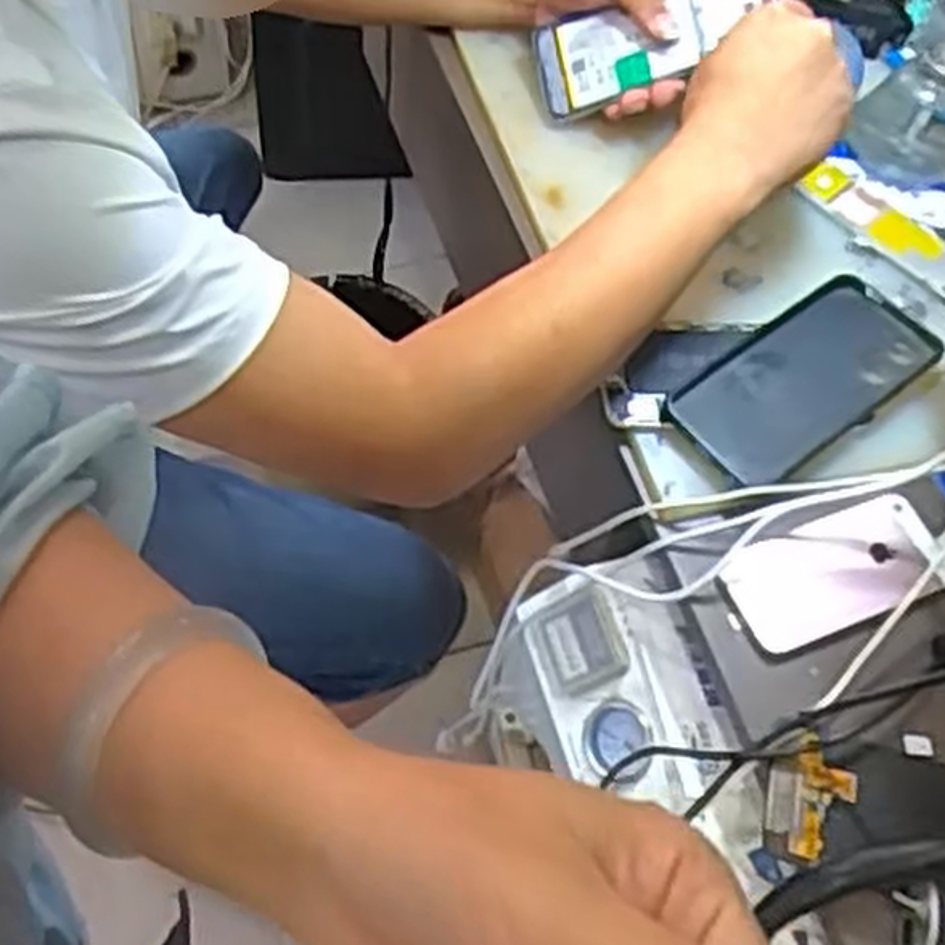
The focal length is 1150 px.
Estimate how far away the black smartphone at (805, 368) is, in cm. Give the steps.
Edges: (708, 458), (900, 310)
Real span across the line of sight ≈ 14.6 cm
Span in pixels = √((900 − 708)² + (458 − 310)²) = 242 px
Depth = focal length × real span / span in pixels = 1150 × 14.6 / 242 = 69.4 cm
